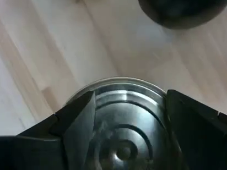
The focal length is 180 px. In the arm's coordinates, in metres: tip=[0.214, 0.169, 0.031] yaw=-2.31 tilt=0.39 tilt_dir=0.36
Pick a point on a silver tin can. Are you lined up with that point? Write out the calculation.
Silver tin can: pixel (122, 120)
Going straight down, the gripper lands at: (135, 99)
Error right in the image ≈ -0.006 m
Error up in the image ≈ -0.011 m
Image right, in the arm's axes = (cos(yaw), sin(yaw)) = (cos(-2.31), sin(-2.31)) = (-0.674, -0.739)
Image up, in the arm's axes = (-sin(yaw), cos(yaw)) = (0.739, -0.674)
Move = error right * image right + error up * image up = -0.006 * (-0.674, -0.739) + (-0.011) * (0.739, -0.674) = (-0.004, 0.012) m
Goal = tip + move = (0.214, 0.169) + (-0.004, 0.012) = (0.210, 0.181) m
Distance to move = sqrt((-0.004)^2 + 0.012^2) = 0.013 m
Lined up (within 0.02 m)? 0.013 < 0.02, so yes
